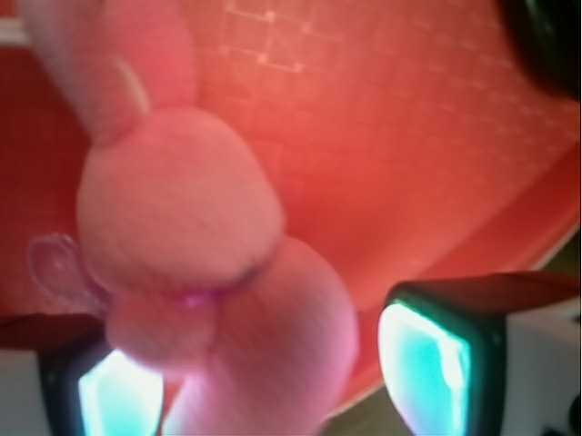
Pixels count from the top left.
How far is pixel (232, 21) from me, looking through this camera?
That's 6.2 cm.
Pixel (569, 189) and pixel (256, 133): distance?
The distance is about 11.9 cm.
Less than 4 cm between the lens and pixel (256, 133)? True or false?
False.
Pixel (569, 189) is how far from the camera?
Roughly 10.2 cm.
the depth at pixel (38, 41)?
Its depth is about 5.1 cm.
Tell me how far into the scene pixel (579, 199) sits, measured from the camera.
Looks like 9.9 cm.
